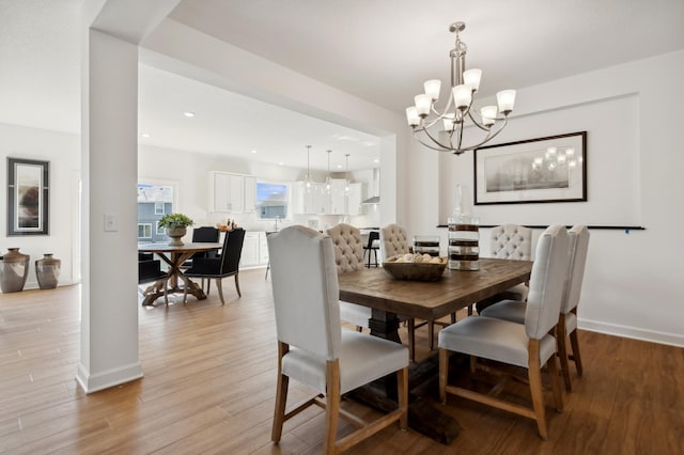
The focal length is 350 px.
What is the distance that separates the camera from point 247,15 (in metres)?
2.41

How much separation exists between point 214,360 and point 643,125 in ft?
13.6

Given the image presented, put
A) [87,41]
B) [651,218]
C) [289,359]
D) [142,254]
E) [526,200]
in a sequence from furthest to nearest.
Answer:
[142,254] → [526,200] → [651,218] → [87,41] → [289,359]

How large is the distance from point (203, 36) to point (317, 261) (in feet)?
7.28

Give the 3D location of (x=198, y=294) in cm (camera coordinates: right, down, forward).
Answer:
(-191, 89, 460)

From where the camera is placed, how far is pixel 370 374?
154 centimetres

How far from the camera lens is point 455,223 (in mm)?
2400

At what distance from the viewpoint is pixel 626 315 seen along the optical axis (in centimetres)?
321

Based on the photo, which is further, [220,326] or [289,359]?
[220,326]

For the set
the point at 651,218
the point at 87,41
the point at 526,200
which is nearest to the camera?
the point at 87,41

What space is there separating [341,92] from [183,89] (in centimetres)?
167

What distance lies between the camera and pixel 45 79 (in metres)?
3.43

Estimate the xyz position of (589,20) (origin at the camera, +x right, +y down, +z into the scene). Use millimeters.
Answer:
(1767, -1477, 2477)

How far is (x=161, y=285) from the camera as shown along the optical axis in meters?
4.54

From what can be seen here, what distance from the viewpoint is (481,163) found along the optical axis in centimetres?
418

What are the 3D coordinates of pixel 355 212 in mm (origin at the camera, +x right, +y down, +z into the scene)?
(347, -402, 9000)

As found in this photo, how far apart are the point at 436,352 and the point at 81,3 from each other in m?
3.44

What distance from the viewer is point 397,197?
178 inches

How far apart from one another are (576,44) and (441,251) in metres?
2.49

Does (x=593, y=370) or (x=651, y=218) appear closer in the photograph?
(x=593, y=370)

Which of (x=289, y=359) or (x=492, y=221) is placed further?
(x=492, y=221)

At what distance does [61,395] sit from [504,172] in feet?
14.3

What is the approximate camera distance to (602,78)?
3.28 m
